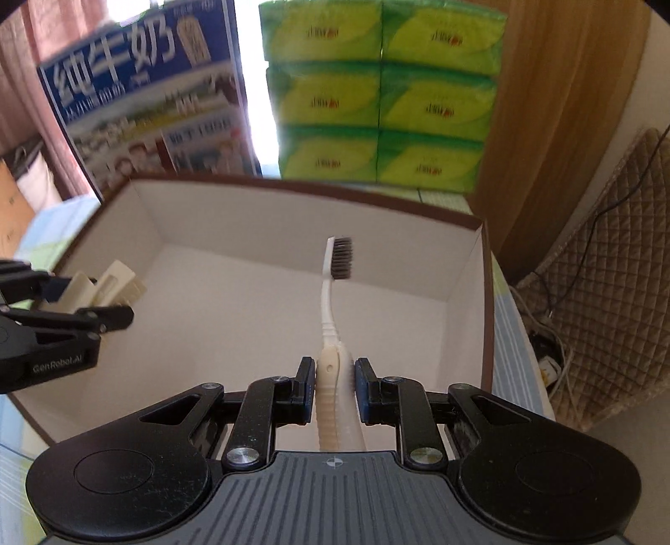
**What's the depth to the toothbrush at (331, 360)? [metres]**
0.121 metres

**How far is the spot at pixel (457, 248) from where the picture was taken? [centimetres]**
23.3 centimetres

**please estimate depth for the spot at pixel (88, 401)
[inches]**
9.5 inches

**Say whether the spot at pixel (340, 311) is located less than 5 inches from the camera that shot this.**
no

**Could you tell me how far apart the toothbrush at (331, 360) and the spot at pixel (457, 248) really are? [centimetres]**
16.1 centimetres

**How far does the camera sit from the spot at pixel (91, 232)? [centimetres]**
23.2 centimetres

